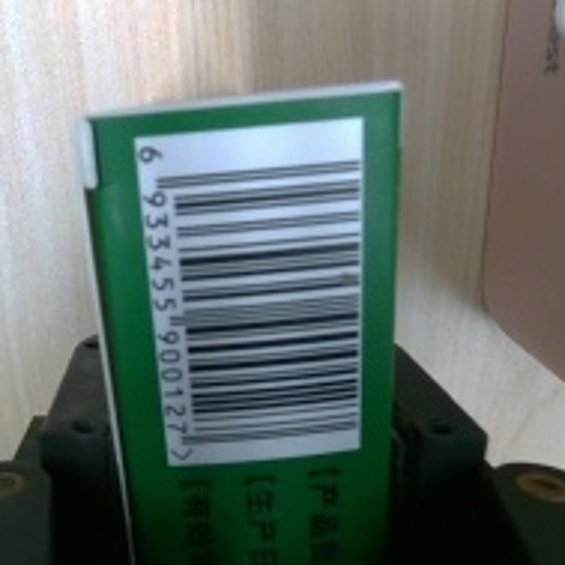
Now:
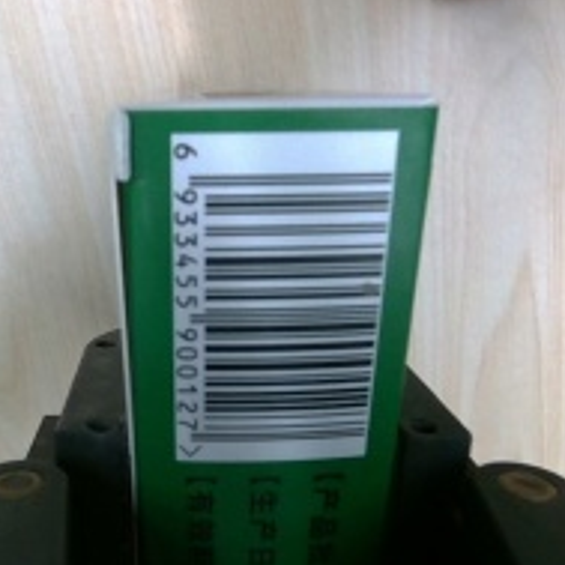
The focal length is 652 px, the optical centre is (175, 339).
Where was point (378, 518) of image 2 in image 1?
on the gripper
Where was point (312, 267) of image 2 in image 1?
moved
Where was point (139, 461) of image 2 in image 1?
on the gripper
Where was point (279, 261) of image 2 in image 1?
moved
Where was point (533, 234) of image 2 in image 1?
hidden
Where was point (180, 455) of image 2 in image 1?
moved
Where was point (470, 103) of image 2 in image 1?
[513, 406]
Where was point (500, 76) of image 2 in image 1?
[545, 387]
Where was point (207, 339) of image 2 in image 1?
moved
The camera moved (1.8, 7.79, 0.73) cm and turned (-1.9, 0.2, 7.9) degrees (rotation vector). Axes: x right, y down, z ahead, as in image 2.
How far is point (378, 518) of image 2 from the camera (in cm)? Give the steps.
In image 1: it moves with the camera, so can't triangulate
Estimated depth ≈ 7.7 cm
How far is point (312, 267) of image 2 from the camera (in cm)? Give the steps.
In image 1: it moved, so can't triangulate
Estimated depth ≈ 6.6 cm
